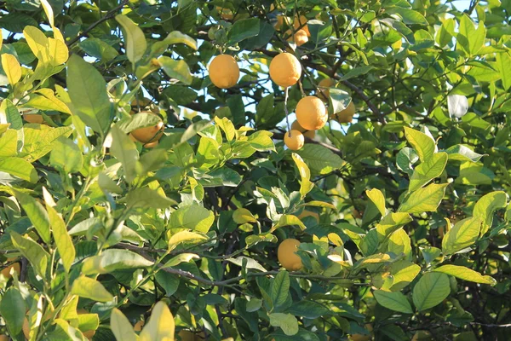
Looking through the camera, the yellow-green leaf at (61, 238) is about 141 cm away.
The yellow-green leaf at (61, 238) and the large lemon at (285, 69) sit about 80 cm from each other.
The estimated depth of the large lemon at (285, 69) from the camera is 208 cm.
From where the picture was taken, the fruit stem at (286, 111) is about 200 cm away.
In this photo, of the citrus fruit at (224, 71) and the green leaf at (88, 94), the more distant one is the citrus fruit.
